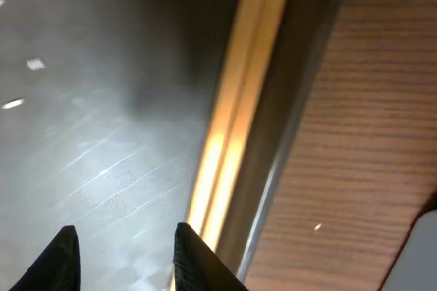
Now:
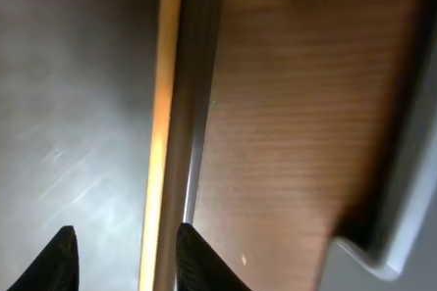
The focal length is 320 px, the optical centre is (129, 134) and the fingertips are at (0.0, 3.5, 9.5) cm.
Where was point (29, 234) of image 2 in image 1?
[76, 189]
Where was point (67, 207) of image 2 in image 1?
[126, 158]
